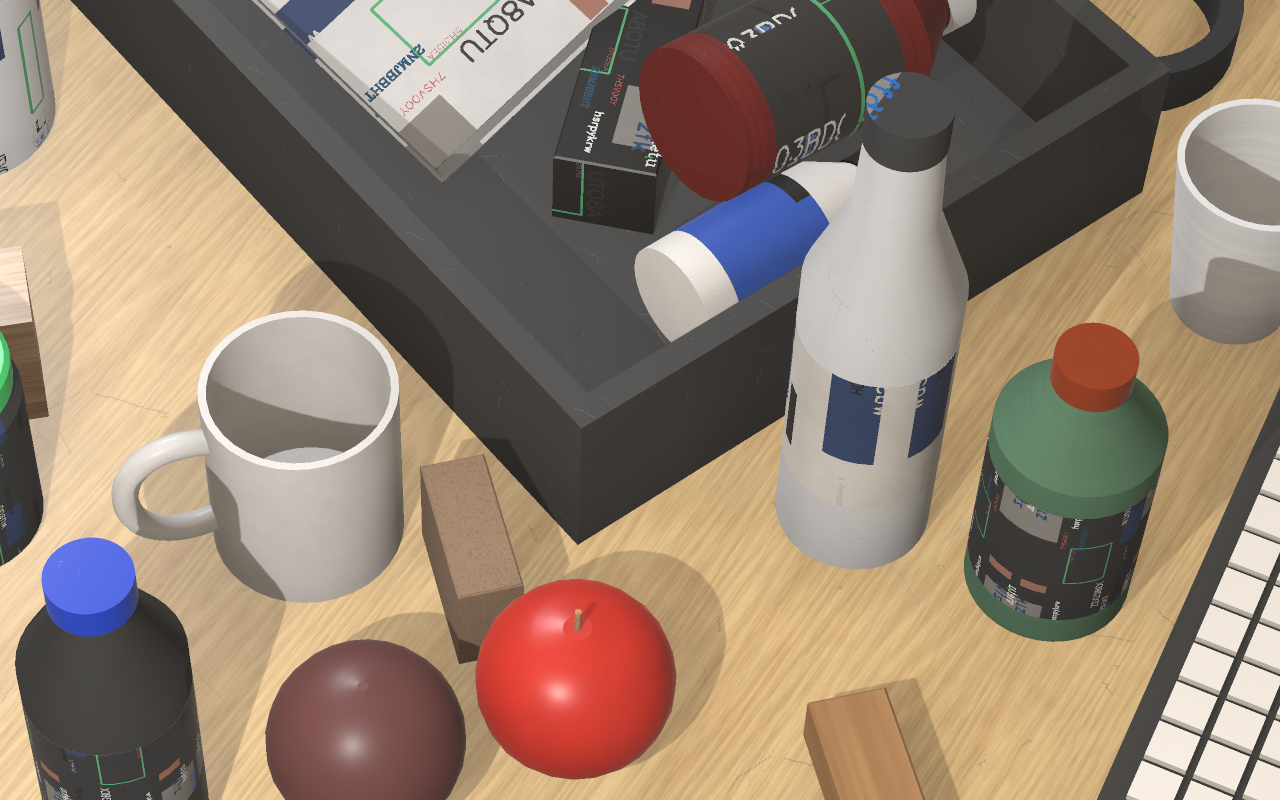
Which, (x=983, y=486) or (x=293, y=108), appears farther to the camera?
(x=293, y=108)

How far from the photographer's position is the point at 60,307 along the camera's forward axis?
1345mm

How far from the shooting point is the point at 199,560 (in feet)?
4.18

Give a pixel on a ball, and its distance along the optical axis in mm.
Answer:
[365,727], 1151 mm

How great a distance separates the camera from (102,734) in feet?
3.61

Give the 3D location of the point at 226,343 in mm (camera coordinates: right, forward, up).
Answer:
(-152, 1229, 21)

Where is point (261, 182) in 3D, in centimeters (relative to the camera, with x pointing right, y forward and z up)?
(-15.5, 136.8, 8.9)

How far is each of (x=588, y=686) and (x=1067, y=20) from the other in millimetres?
373

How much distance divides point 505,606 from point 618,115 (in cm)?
24.0

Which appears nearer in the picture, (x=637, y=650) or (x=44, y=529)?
(x=637, y=650)

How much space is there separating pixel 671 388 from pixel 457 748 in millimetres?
166

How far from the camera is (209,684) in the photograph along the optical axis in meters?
1.24

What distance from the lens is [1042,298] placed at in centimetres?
136.6

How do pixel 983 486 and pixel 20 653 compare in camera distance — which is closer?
pixel 20 653

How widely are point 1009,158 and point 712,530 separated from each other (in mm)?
188

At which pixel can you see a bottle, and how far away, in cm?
[876, 342], 117.0 cm

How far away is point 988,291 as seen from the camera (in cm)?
136.7

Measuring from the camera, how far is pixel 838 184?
1.33 metres

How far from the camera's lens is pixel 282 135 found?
132.2 cm
